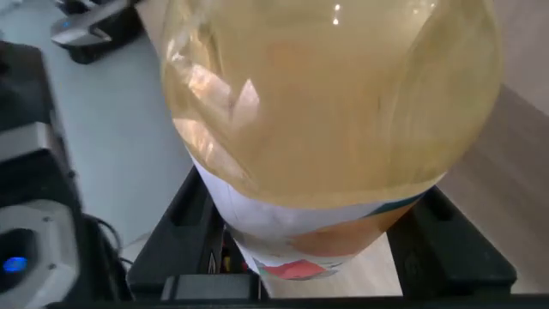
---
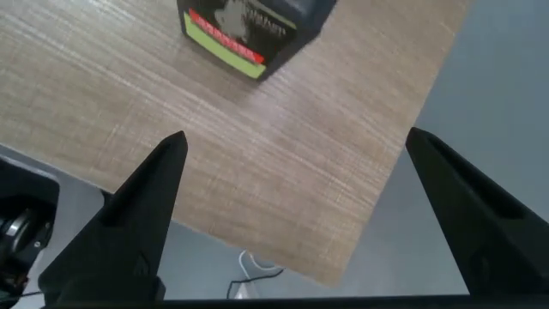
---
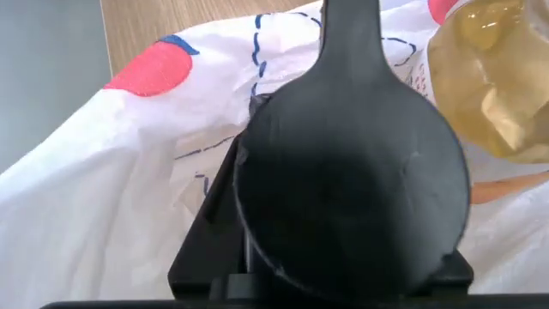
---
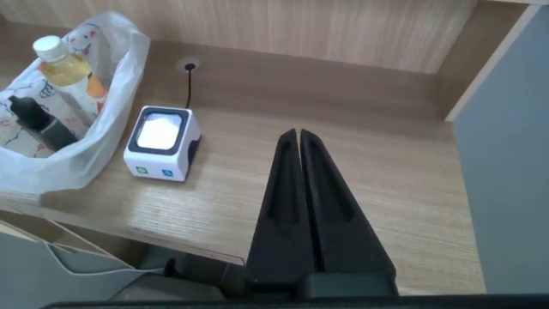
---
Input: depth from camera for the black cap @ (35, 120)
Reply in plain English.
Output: Approximately 415 millimetres.
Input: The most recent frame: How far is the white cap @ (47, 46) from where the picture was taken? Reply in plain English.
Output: The depth is 409 millimetres.
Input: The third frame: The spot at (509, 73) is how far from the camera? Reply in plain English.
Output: The spot at (509, 73) sits about 70 millimetres away.
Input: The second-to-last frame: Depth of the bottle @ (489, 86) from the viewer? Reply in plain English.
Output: Maybe 73 millimetres.
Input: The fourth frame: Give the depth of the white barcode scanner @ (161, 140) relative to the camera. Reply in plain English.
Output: Roughly 439 millimetres from the viewpoint.
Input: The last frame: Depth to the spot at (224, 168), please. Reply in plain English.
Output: Its depth is about 474 millimetres.
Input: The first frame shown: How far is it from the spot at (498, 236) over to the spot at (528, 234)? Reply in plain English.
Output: About 33 millimetres.
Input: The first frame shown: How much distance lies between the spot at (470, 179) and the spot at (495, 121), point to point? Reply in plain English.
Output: Approximately 109 millimetres.
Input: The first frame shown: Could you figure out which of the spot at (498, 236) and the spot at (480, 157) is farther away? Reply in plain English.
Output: The spot at (480, 157) is deeper.
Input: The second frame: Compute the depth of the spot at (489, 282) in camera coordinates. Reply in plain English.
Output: Approximately 77 millimetres.
